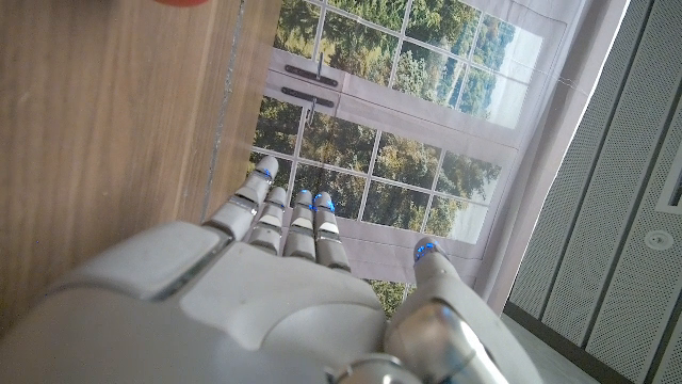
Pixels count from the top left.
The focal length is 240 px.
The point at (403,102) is 33.5 cm above the work surface.
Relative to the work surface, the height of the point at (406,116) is 35.3 cm.
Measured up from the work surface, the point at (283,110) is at 5.1 cm.
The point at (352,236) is 29.7 cm above the work surface.
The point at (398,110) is 32.8 cm above the work surface.
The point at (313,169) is 15.0 cm above the work surface.
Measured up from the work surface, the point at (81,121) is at 0.0 cm.
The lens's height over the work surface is 10.2 cm.
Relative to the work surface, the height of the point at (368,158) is 28.5 cm.
